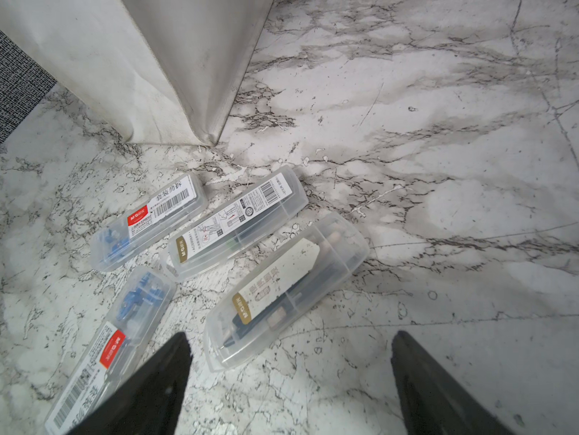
* **the point at [173, 91] vs the point at [539, 347] nearer:** the point at [539, 347]
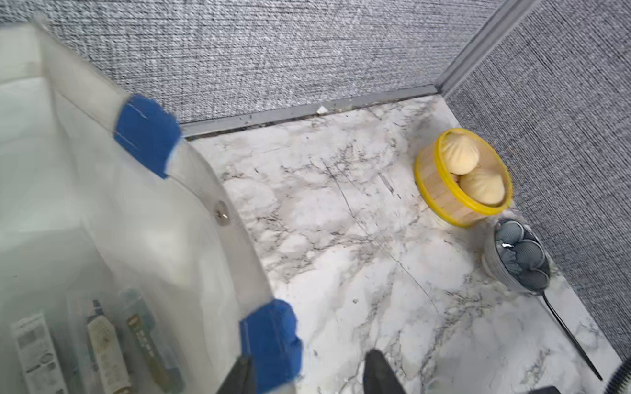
* **the point at [612, 7] vs the point at [44, 110] nearer:** the point at [44, 110]
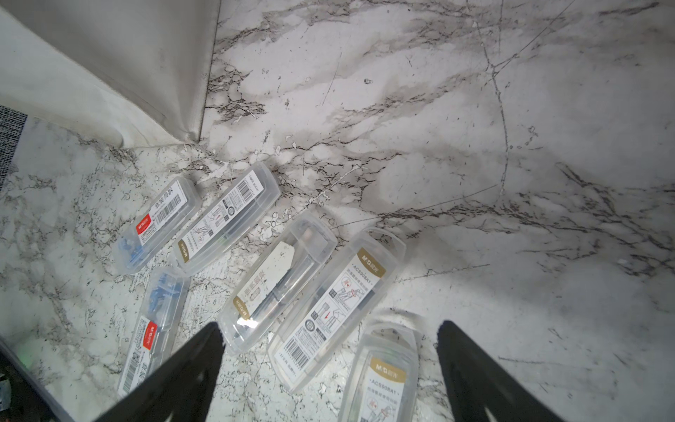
* **the point at [416, 73] vs the point at [194, 384] nearer:** the point at [194, 384]
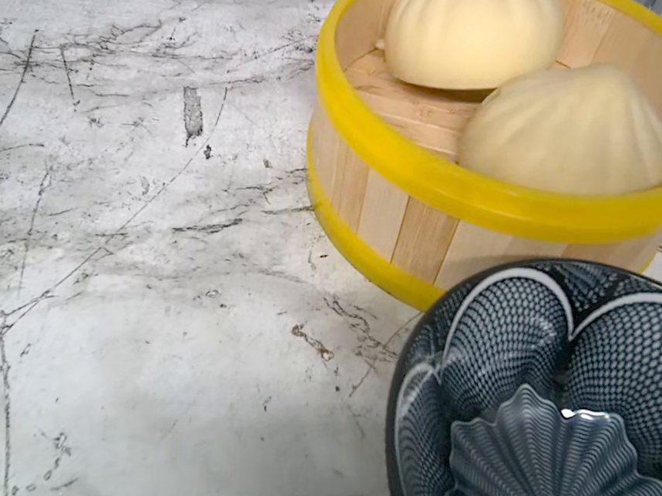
* **the point at [646, 470] vs the point at [233, 329] nearer:** the point at [646, 470]
